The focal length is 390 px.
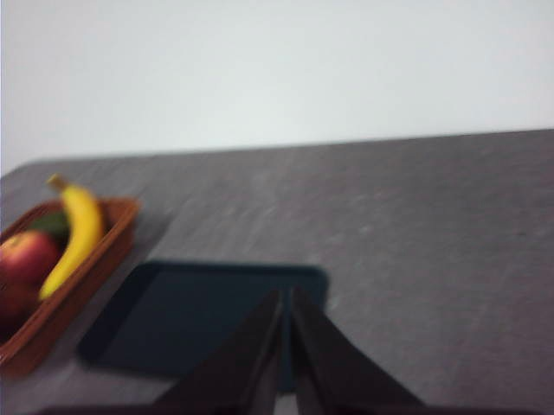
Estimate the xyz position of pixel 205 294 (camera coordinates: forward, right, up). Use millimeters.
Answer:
(478, -96, -108)

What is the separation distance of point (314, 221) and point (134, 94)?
0.477 metres

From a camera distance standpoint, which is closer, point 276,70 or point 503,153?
point 503,153

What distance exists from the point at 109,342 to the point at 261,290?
7.08 inches

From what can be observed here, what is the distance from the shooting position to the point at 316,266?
478mm

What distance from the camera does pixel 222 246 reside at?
0.551 meters

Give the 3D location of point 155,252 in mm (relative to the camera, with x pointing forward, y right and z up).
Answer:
(568, -186, -66)

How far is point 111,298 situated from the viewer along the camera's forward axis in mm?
499

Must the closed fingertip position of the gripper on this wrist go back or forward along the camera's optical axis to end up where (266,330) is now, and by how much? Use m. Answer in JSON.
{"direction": "back", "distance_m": 0.031}

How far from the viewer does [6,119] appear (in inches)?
35.08

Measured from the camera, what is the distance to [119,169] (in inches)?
32.42

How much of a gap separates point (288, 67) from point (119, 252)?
16.29 inches

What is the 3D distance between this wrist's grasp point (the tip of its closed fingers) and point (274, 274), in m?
0.367

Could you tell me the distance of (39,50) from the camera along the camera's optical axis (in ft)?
2.527

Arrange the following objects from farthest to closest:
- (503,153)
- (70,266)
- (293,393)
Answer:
(503,153), (70,266), (293,393)

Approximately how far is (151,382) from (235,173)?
0.409m

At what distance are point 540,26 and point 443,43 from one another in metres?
0.135

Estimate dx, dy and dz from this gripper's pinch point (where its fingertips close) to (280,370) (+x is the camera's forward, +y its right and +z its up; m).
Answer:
(0.253, -0.004, -0.128)

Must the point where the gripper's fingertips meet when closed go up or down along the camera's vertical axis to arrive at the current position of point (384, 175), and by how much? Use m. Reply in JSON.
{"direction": "up", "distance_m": 0.079}

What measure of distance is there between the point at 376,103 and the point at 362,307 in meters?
0.404

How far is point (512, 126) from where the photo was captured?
667 mm

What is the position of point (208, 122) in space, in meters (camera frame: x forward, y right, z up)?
(0.786, -0.152, 0.170)

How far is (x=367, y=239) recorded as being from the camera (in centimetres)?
51.4

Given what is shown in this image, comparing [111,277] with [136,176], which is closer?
[111,277]

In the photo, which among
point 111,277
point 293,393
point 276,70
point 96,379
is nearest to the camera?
point 293,393

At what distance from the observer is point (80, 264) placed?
0.468m

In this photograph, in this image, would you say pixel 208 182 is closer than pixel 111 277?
No
